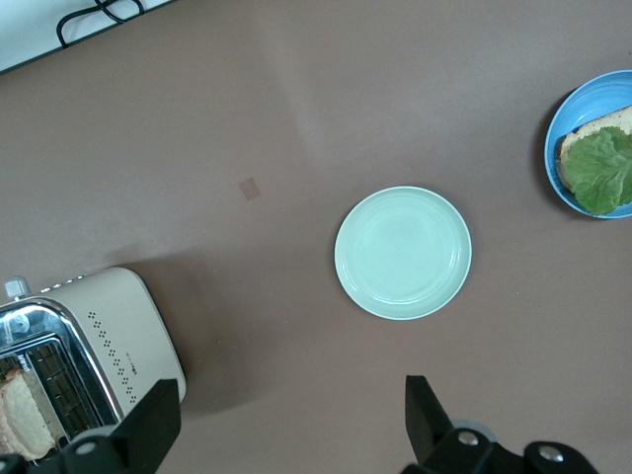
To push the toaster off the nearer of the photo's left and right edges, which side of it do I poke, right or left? right
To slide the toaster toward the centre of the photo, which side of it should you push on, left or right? left
